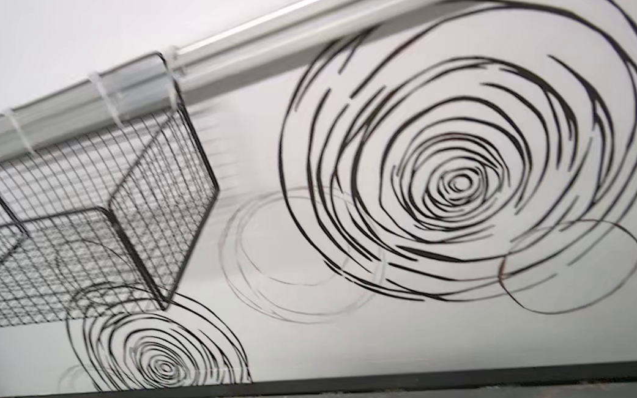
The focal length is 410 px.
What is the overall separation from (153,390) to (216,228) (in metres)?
0.341

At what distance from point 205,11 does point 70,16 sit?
130 mm

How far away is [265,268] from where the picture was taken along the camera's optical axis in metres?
0.502

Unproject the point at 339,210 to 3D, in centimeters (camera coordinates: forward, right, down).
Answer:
(45.1, 2.0, 1.4)

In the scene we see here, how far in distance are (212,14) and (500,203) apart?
0.311 metres

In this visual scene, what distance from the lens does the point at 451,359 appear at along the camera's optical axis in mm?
529

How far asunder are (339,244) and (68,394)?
1.949 ft

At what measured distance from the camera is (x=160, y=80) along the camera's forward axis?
350mm

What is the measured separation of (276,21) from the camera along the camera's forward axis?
1.080ft

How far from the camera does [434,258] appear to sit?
1.526 ft

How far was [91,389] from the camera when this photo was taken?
0.662m

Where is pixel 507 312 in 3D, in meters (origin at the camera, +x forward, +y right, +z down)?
(0.486, 0.212, 0.124)

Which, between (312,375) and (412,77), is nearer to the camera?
(412,77)

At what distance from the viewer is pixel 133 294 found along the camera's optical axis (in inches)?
21.85

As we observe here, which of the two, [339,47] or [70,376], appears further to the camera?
[70,376]

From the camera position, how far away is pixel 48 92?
0.404 metres

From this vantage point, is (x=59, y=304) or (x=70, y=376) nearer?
(x=59, y=304)
